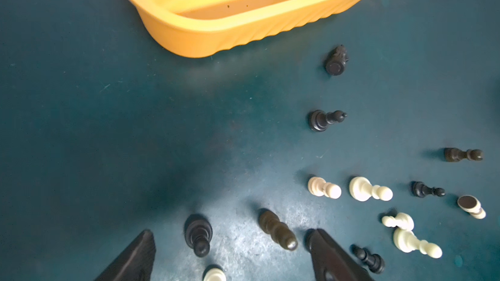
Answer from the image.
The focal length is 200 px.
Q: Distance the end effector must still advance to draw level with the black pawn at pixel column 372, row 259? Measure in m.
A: Around 0.052 m forward.
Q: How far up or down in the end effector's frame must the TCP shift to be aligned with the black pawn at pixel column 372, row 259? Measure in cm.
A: You'd move 9.1 cm down.
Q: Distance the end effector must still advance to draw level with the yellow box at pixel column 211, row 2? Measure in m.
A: Around 0.142 m forward.
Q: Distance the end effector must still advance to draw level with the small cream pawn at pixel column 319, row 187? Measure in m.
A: Around 0.073 m forward.
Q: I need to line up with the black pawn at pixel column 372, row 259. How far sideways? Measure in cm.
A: My estimate is 12.6 cm right.
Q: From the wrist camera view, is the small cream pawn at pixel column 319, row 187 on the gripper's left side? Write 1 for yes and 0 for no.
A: 0
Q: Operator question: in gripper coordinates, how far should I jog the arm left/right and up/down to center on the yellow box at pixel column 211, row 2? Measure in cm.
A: Go 1.8 cm left and 10.1 cm up.
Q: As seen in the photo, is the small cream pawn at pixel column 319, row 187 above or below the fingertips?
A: The small cream pawn at pixel column 319, row 187 appears above the fingertips in the photo.
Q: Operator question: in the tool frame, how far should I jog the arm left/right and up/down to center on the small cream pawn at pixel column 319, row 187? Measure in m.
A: It's 0.076 m right and 0.031 m down.
